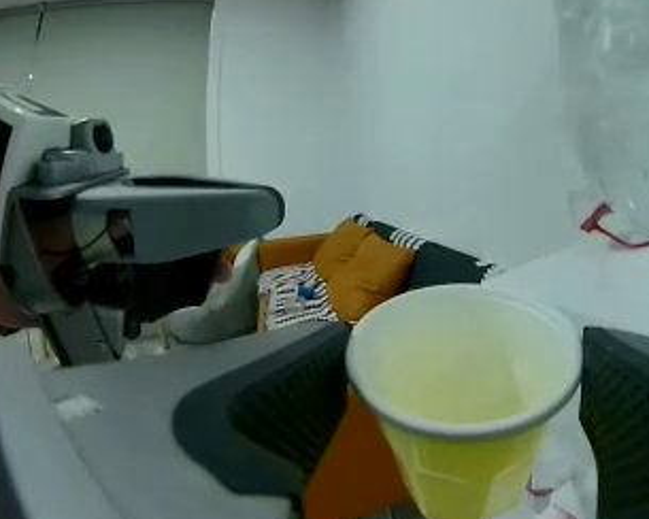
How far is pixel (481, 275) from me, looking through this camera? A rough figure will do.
About 0.8 m

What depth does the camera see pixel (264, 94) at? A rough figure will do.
About 2.5 m

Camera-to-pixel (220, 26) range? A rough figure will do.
About 2.4 m

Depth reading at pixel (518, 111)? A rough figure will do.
About 0.6 m

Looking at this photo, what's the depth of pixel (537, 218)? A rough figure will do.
About 0.6 m

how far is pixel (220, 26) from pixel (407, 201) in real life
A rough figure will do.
About 2.3 m

